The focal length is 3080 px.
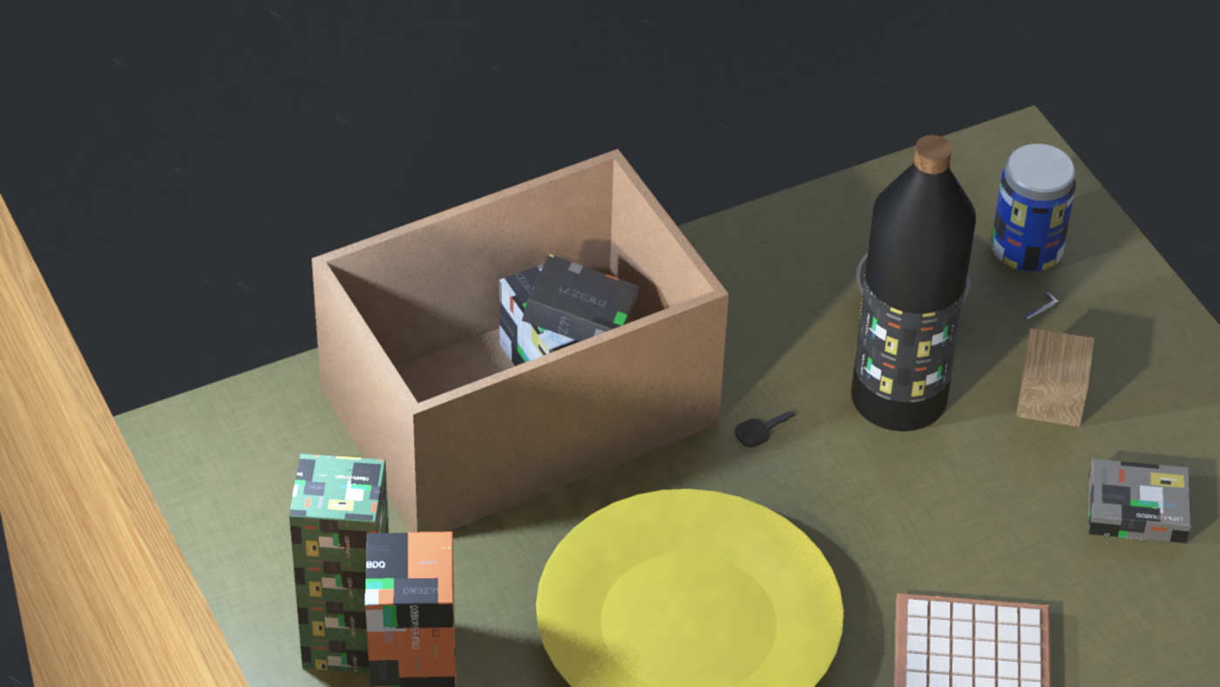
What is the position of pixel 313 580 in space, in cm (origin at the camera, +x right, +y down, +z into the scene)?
(-23.9, 19.1, 248.7)

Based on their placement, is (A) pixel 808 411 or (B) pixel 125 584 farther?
(A) pixel 808 411

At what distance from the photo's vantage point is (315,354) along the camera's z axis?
2815 millimetres

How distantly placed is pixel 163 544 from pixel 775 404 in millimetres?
819

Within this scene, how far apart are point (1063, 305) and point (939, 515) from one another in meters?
0.288

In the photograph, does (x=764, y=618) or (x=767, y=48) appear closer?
(x=764, y=618)

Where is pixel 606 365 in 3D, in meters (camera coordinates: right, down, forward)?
(-0.003, 0.019, 2.629)

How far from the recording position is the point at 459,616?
2.618 metres

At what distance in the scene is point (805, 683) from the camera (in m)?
2.552

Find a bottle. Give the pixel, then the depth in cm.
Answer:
(913, 293), 263.6 cm

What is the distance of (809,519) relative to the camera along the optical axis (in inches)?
106.23

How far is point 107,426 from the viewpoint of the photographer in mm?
2181

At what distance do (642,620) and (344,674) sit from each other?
0.256 meters

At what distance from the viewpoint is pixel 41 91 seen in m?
4.028

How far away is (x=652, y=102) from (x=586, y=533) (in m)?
1.468

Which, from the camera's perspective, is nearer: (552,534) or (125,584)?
(125,584)

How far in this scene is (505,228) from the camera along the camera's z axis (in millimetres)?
2747

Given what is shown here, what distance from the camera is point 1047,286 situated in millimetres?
2895

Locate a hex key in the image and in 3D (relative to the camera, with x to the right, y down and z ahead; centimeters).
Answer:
(1043, 308), at (40.3, -3.3, 287.0)
